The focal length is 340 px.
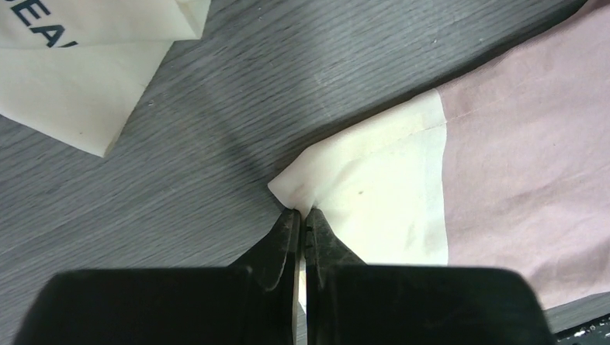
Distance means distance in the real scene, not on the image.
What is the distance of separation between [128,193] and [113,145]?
24 millimetres

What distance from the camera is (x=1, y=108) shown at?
0.106 metres

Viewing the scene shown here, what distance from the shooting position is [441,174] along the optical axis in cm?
14.8

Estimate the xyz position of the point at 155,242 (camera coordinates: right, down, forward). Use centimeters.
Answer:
(-6.7, 3.1, 14.9)

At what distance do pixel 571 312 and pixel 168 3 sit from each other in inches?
11.44

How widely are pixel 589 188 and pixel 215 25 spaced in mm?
185

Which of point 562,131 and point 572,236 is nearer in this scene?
point 562,131

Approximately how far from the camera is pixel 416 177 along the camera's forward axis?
0.147 meters

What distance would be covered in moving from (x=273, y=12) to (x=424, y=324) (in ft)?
0.344

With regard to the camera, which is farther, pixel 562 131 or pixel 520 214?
pixel 520 214

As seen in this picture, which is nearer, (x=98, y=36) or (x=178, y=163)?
(x=98, y=36)

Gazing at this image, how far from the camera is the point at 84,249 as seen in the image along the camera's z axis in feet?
0.479

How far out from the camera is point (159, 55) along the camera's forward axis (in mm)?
110

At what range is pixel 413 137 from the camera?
0.137 m

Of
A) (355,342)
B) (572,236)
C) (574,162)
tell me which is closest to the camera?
(355,342)

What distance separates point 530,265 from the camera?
184 millimetres

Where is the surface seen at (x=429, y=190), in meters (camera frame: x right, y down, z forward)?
(0.057, 0.008, 0.152)

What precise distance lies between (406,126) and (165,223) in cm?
10.9

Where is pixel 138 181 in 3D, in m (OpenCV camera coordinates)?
(-0.066, 0.003, 0.133)

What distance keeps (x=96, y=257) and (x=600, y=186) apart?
0.241m

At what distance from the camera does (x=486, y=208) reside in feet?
0.528

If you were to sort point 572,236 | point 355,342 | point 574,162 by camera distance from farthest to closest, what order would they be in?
point 572,236
point 574,162
point 355,342

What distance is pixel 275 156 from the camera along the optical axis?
0.135 metres
